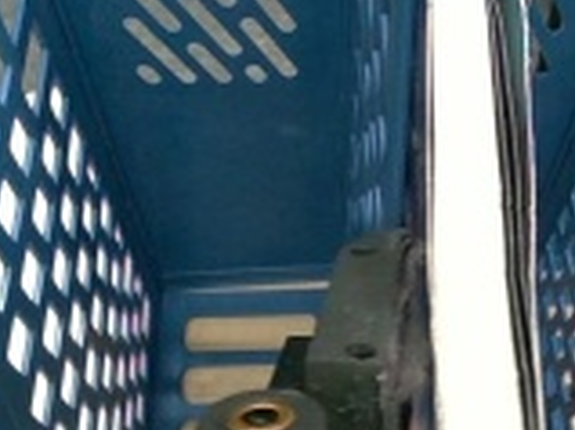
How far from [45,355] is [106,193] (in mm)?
80

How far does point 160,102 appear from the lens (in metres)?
0.269

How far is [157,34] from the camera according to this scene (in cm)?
24.4

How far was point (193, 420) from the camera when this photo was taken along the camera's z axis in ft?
1.114

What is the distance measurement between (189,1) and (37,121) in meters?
0.055

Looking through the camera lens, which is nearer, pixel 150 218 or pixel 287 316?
pixel 150 218

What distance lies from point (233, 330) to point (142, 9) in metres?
0.166

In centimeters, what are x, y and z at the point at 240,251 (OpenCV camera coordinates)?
(-1.9, 1.6, 35.1)

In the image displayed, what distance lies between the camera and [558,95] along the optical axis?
0.260 m

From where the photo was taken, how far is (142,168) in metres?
0.298

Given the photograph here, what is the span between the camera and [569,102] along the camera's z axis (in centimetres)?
26.2

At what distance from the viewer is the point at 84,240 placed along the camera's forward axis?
0.249 metres

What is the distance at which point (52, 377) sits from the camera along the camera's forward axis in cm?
21.3

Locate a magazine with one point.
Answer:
[482,370]

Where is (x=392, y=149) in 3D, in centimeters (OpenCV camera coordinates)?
(2.1, -1.3, 15.2)

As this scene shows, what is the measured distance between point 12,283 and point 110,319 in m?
0.089
